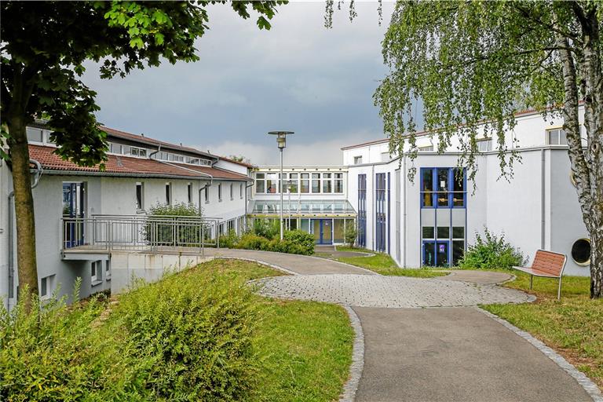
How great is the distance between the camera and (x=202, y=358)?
446cm

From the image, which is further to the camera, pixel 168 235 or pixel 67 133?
pixel 168 235

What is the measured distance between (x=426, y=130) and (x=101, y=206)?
1193cm

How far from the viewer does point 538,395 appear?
5879 millimetres

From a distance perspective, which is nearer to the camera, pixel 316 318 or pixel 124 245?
pixel 316 318

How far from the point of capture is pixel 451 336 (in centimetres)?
841

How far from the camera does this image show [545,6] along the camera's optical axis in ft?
34.6

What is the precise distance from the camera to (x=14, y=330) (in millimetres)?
3541

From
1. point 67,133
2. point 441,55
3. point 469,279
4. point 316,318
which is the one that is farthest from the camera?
point 469,279

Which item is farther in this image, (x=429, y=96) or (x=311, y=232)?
(x=311, y=232)

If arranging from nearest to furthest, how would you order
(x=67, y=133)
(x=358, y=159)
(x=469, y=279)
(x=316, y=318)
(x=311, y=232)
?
(x=67, y=133)
(x=316, y=318)
(x=469, y=279)
(x=311, y=232)
(x=358, y=159)

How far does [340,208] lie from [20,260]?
4413cm

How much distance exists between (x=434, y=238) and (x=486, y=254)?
5.02 metres

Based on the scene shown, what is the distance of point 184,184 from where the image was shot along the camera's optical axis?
87.5 feet

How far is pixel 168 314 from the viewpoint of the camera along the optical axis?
14.7 ft

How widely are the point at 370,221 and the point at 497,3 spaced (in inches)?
1409

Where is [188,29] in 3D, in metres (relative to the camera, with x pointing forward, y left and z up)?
(6.48, 1.43, 2.18)

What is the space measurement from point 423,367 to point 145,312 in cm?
407

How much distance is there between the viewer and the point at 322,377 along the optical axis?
247 inches

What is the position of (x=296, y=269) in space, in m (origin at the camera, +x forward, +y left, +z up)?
(16.05, 0.16, -2.16)

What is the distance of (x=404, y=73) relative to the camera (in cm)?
1196

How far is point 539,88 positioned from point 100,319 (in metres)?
13.0

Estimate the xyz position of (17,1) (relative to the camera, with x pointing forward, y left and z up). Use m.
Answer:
(5.84, 3.26, 2.29)
